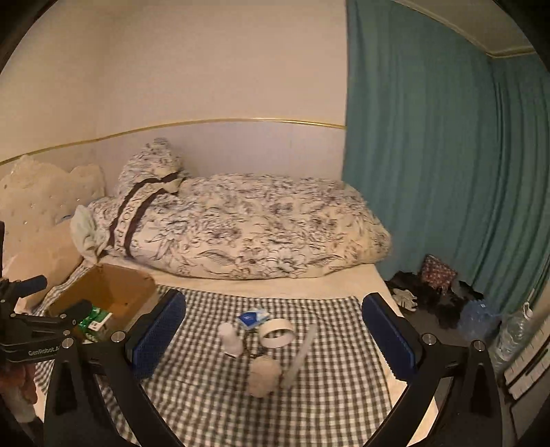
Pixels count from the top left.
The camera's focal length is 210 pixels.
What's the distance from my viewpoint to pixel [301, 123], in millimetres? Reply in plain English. I'd estimate 1169 millimeters.
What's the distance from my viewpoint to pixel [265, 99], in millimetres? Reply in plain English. I'd estimate 1128 millimeters.
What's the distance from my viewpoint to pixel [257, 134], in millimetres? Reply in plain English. I'd estimate 1219 millimeters.
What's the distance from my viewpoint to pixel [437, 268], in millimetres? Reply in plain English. I'd estimate 1431 millimeters.
